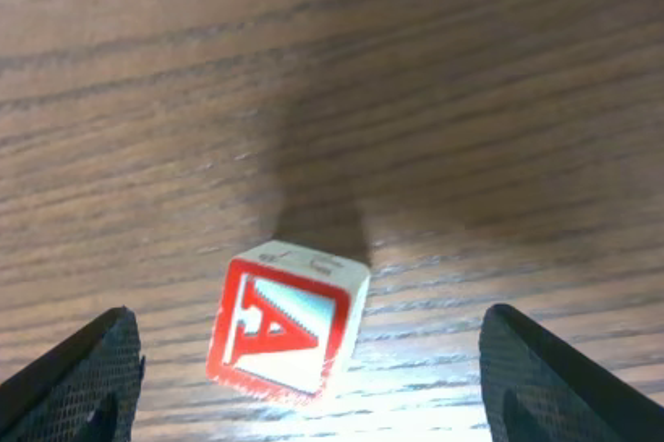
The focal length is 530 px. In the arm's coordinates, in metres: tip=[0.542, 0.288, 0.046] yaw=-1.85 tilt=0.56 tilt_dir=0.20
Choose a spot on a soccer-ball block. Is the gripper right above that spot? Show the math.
Soccer-ball block: at (289, 313)
Going straight down, the gripper lands at: (329, 321)
Offset right in the picture ≈ -0.009 m
Offset up in the picture ≈ 0.000 m
Picture right, in the arm's axes = (cos(yaw), sin(yaw)) = (cos(-1.85), sin(-1.85)) = (-0.276, -0.961)
Picture up, in the arm's axes = (-sin(yaw), cos(yaw)) = (0.961, -0.276)
Move = offset right × picture right + offset up × picture up = -0.009 × (-0.276, -0.961) + 0.000 × (0.961, -0.276) = (0.002, 0.009) m
Goal = tip + move = (0.542, 0.288) + (0.002, 0.009) = (0.544, 0.297) m
Length of the move = √(0.002² + 0.009²) = 0.009 m
Lined up (within 0.02 m)? 0.009 < 0.02, so yes
